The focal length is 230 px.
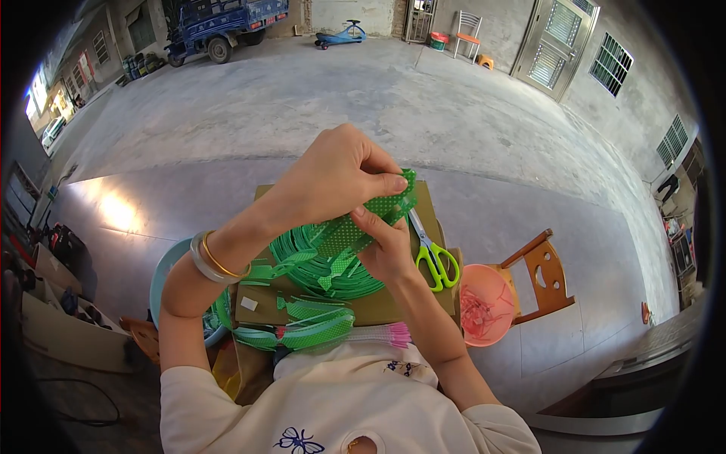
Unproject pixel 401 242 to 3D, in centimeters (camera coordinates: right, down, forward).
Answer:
(4.1, 1.4, 21.3)

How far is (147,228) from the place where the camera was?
3.370 ft

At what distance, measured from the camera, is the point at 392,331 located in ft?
1.29

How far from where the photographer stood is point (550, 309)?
48.3 cm

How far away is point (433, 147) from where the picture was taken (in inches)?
56.59

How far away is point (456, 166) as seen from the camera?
1355mm

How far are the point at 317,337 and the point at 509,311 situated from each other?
56.2 centimetres

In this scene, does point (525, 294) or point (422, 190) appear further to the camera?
point (525, 294)

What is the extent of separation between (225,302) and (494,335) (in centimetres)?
72.1

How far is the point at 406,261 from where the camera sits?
22.6 centimetres

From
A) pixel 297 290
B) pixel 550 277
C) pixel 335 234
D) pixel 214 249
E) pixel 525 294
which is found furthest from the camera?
pixel 525 294

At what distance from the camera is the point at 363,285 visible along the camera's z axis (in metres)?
0.40

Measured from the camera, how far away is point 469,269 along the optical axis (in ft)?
2.23

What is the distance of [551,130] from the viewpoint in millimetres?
1814

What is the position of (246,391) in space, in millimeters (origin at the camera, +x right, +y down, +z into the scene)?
(-185, 274, 285)

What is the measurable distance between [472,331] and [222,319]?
680 millimetres

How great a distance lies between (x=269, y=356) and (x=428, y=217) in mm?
476

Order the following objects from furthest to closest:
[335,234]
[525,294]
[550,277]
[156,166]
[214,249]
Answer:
[156,166], [525,294], [550,277], [335,234], [214,249]

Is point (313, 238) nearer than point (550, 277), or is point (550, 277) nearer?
point (313, 238)

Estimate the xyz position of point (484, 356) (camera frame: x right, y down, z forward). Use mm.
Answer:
(568, 574, 808)

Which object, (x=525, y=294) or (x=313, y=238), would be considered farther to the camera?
(x=525, y=294)

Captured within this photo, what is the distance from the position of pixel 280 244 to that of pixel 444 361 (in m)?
0.35

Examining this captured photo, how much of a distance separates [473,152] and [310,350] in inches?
63.74
